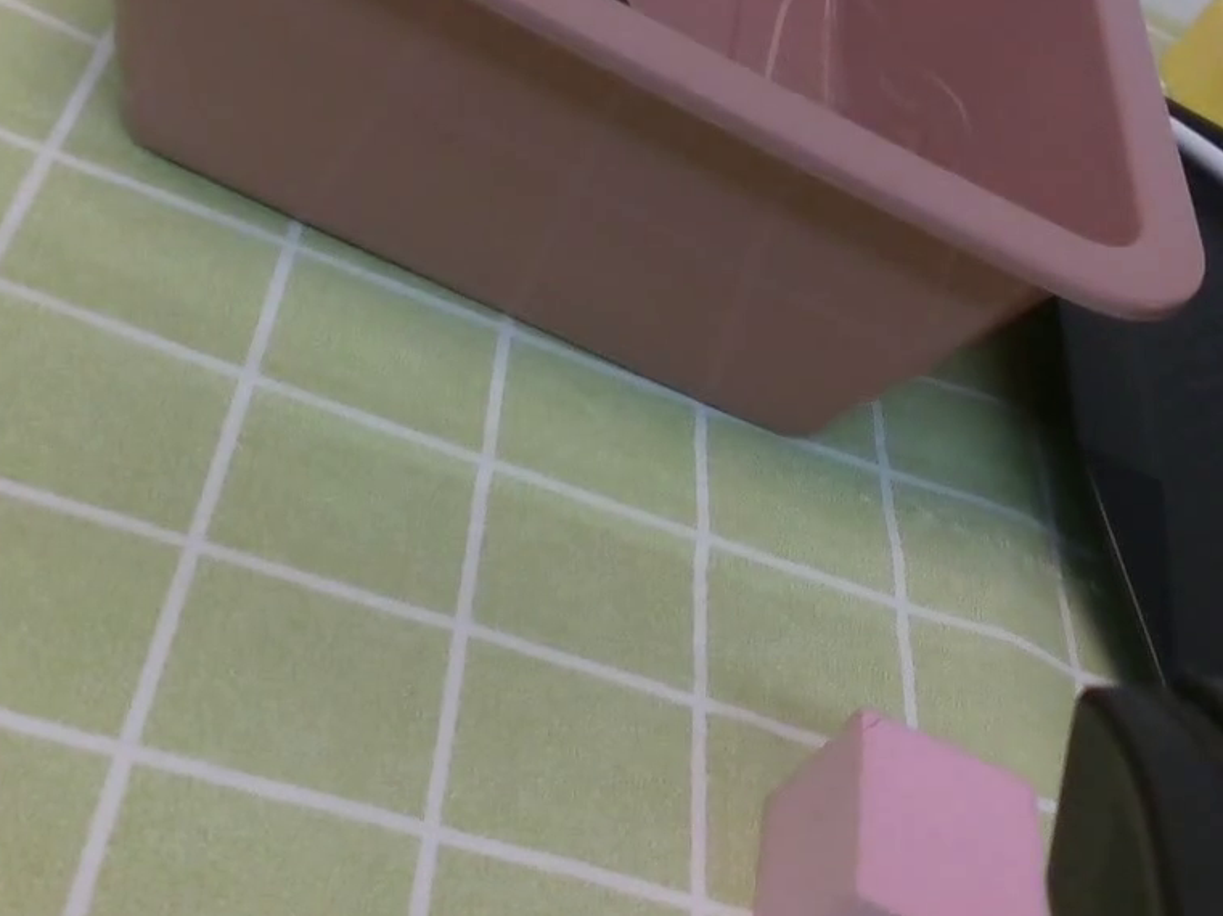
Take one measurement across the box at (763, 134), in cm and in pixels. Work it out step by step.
Actual span ~ 20.9 cm
Edges: (132, 134), (1172, 134)
Span in the image = 1172 - 132 = 1040 px
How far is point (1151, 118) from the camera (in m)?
0.30
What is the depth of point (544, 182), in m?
0.27
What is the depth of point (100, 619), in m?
0.22
